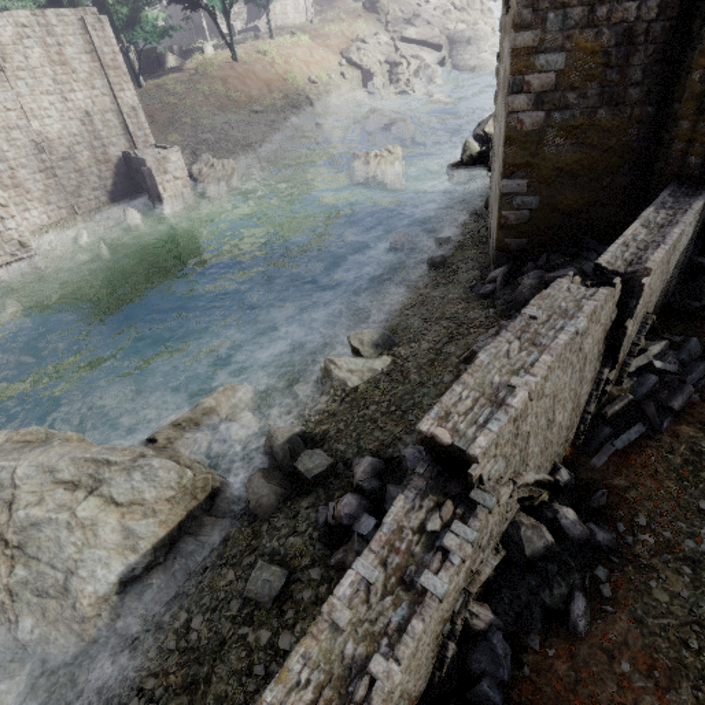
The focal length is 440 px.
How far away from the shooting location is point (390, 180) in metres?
26.3

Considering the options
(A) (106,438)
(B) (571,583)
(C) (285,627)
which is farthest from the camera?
(A) (106,438)

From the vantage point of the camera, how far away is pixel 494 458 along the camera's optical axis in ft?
16.3

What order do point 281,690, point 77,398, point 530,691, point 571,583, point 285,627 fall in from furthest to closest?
point 77,398 → point 285,627 → point 571,583 → point 530,691 → point 281,690

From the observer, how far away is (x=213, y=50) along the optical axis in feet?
160

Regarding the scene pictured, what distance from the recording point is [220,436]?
1203cm

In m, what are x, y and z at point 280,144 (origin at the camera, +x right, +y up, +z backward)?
(-5.48, 16.08, -34.13)

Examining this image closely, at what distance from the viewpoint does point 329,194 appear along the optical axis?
27463mm

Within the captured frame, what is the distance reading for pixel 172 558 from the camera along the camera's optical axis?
892 cm

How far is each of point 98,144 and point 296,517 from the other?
27.4 m

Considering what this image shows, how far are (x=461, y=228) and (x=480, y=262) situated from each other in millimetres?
4138

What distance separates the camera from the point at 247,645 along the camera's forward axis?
7.11 metres

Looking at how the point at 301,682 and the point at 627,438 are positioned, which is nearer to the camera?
the point at 301,682

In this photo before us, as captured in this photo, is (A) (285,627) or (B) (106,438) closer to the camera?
(A) (285,627)

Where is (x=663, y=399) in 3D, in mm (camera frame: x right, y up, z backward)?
(5767, -873, -7904)

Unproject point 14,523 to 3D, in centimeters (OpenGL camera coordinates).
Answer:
(-656, -332, -884)

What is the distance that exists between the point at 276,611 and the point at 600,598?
4.97 meters

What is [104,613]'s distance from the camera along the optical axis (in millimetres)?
8451

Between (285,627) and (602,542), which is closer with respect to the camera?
(602,542)

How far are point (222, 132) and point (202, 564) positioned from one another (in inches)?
1358

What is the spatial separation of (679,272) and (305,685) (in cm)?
1121

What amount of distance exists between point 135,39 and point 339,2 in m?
42.6

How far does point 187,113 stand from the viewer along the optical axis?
1390 inches
